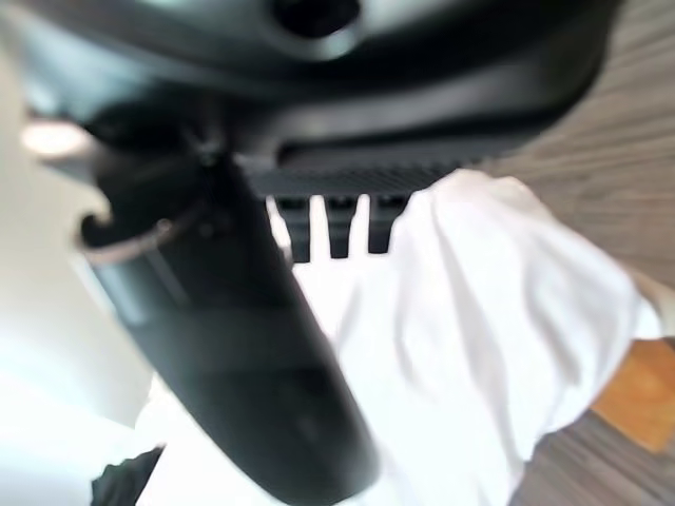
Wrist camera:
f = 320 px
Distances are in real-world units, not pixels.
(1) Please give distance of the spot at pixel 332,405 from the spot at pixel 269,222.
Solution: 4.6 centimeters
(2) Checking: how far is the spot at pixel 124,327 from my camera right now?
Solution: 6.3 centimeters
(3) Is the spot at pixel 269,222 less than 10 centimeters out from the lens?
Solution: yes
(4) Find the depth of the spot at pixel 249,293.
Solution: 6.5 centimeters
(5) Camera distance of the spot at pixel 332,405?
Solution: 7.6 centimeters
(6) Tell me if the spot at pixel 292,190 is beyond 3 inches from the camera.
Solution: yes
